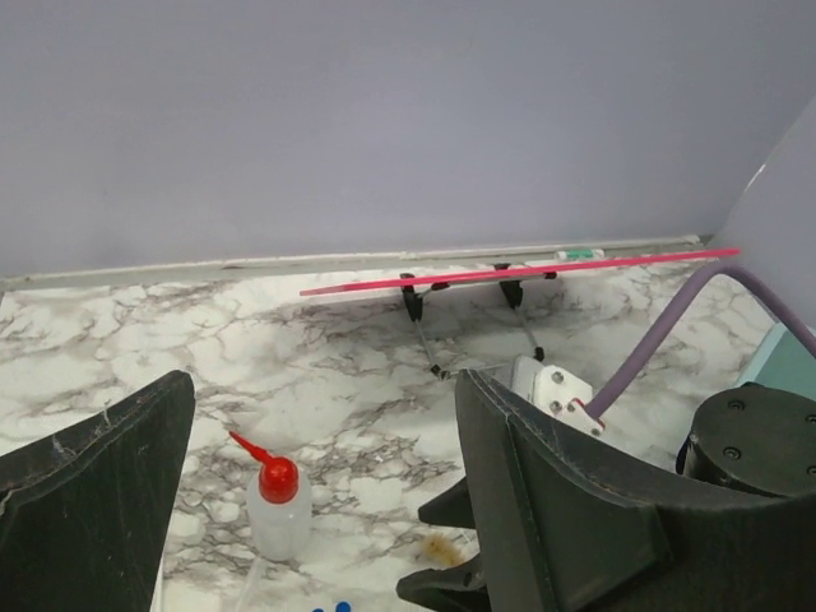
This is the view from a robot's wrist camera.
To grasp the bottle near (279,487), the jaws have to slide left.
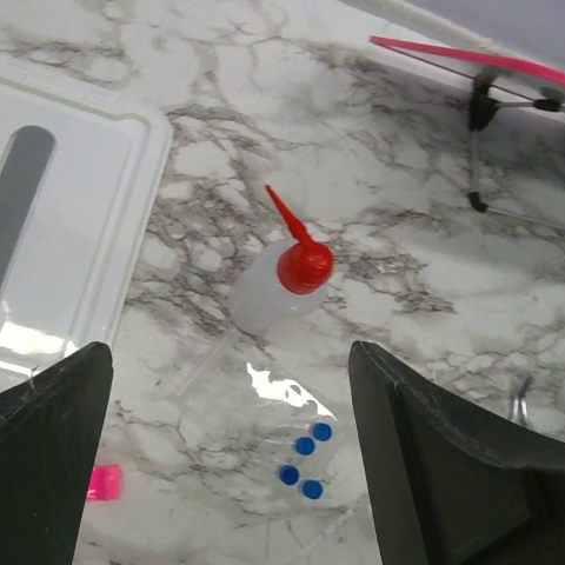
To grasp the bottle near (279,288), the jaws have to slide right.
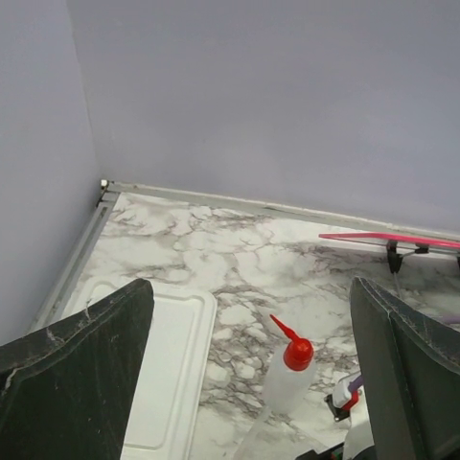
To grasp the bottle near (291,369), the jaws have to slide right.
